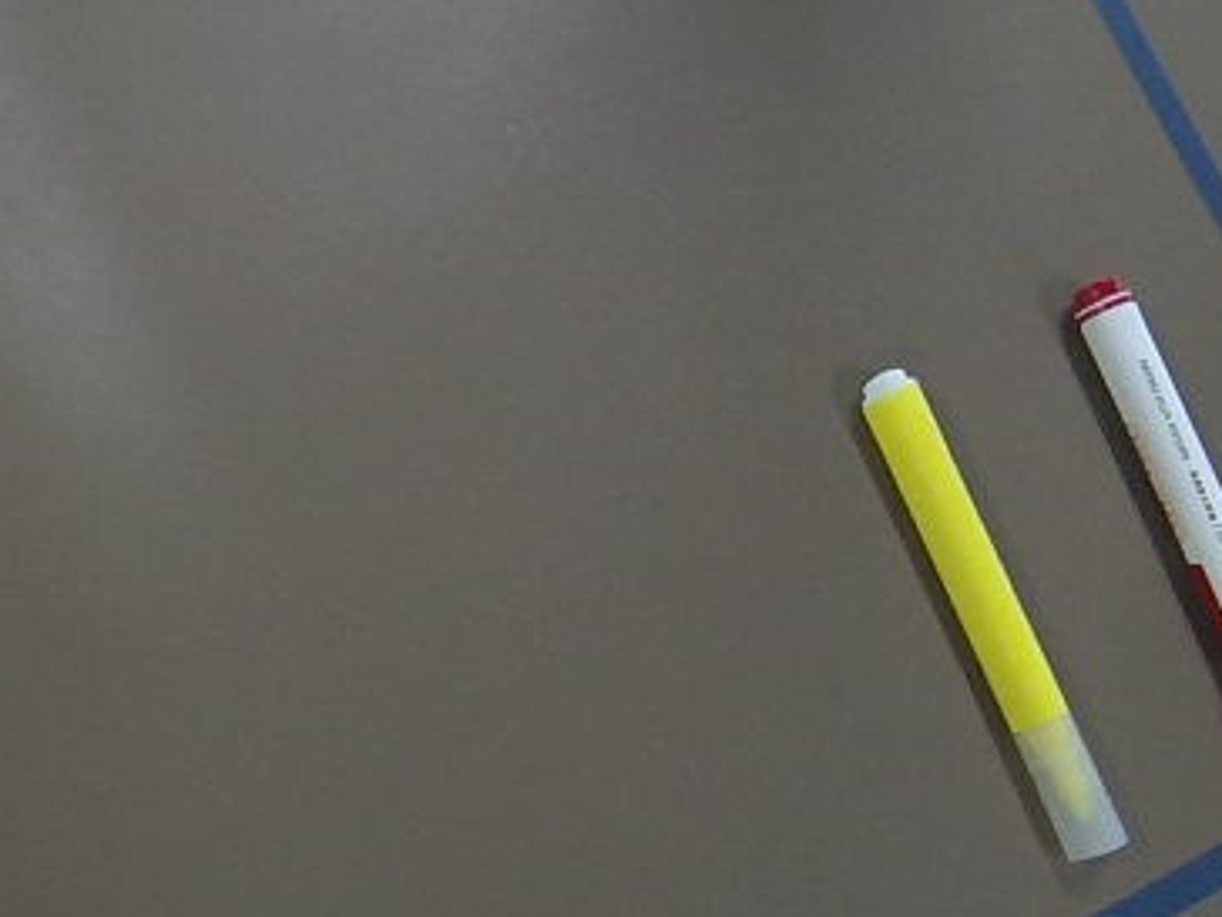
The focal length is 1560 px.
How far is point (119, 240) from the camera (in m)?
0.39
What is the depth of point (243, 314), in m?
0.39
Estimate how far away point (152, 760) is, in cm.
36.3
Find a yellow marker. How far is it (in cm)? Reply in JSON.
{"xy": [1032, 703], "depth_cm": 39.7}
